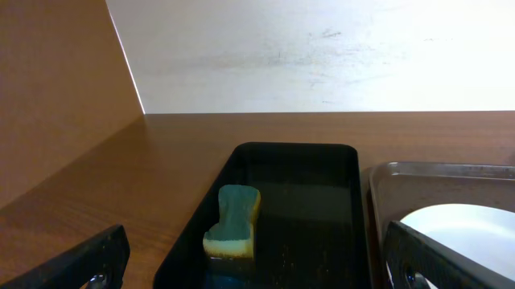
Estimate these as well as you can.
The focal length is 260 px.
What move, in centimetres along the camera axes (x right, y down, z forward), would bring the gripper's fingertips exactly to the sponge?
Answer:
(-3.1, 6.9, 18.0)
